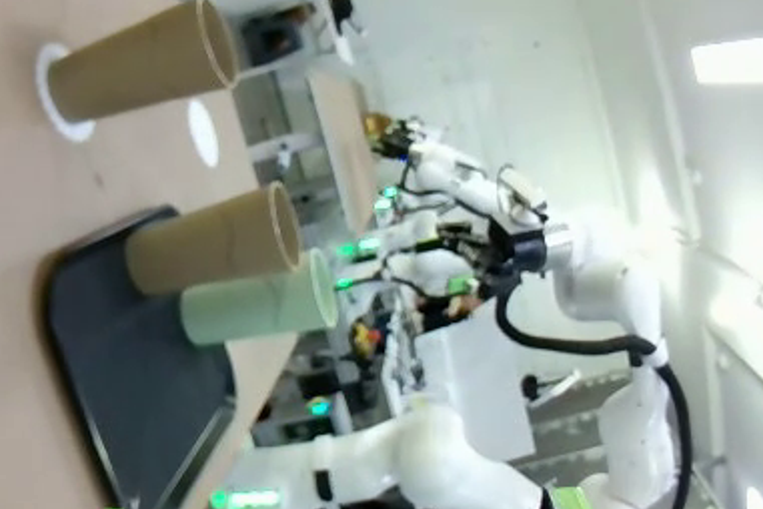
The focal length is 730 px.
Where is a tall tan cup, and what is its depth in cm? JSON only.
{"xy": [179, 55], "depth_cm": 59.0}
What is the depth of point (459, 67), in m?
5.13
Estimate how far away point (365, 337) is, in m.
2.64
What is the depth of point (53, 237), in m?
0.59
